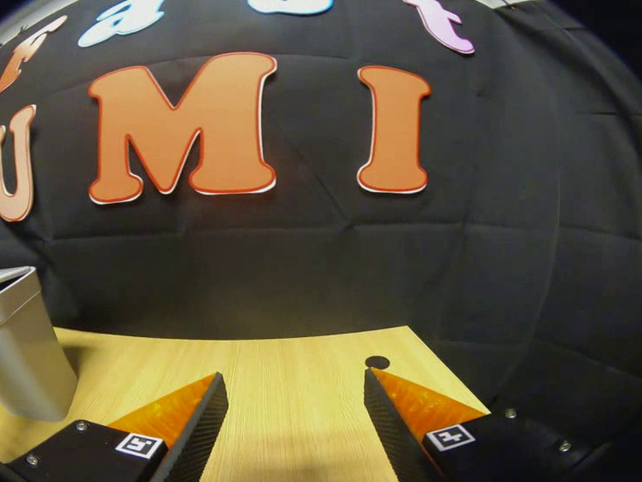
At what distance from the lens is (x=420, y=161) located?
0.560 m

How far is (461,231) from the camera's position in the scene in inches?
25.49

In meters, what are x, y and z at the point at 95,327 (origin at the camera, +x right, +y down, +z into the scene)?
(-0.570, 0.246, 0.496)

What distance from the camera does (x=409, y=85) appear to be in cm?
49.6

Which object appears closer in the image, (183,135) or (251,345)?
(183,135)

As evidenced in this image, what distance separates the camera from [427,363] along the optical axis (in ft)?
1.824

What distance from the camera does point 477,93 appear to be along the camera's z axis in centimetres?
54.0

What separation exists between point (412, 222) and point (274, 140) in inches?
14.08

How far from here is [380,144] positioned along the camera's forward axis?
0.525 meters

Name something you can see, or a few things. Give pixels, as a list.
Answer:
- bin [7, 342]

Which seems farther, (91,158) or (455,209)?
(455,209)

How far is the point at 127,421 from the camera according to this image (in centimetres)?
6.9

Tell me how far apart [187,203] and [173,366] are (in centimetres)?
41.5

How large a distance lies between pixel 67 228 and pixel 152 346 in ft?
1.296

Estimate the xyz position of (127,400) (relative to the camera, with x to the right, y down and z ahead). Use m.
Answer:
(-0.376, 0.362, 0.360)

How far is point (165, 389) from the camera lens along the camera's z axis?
16.74 inches

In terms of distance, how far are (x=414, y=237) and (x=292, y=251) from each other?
0.938ft
